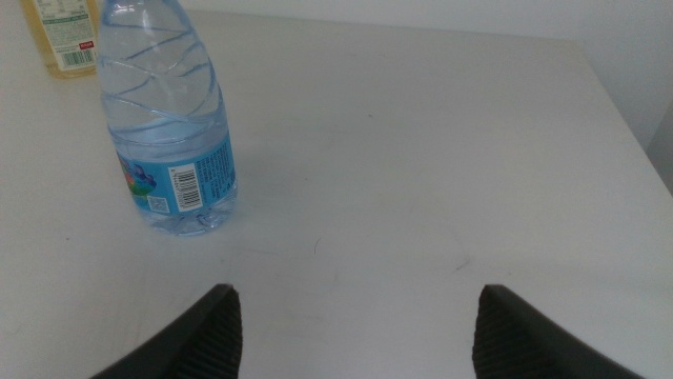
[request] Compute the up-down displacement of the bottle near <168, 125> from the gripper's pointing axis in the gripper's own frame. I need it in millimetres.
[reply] up by 19
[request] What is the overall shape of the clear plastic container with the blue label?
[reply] It is roughly cylindrical and narrows towards the top.
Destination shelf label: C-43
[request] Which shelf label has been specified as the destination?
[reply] Shelf label C-43
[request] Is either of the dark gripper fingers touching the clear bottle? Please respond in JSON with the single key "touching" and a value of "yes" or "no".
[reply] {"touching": "no"}
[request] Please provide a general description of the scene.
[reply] A pale, flat surface occupies most of the view, with a clear plastic bottle bearing a blue label standing on its left side. Behind it, at the upper left, is a partly visible container of yellowish liquid. Two dark gripper fingers extend into the view from the bottom edge.
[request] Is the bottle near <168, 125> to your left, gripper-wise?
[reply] Yes.
